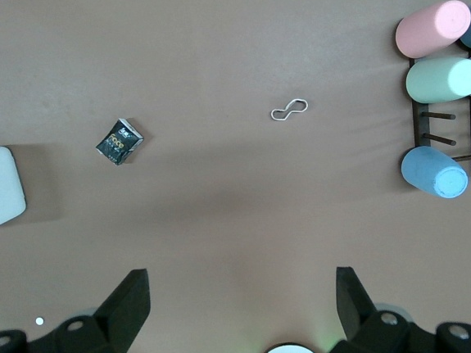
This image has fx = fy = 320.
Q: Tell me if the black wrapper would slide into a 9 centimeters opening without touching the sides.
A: Yep
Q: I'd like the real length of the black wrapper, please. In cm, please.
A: 7.5 centimeters
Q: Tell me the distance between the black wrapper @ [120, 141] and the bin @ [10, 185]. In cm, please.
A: 23.0 centimeters
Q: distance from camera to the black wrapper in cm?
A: 57.7 centimeters
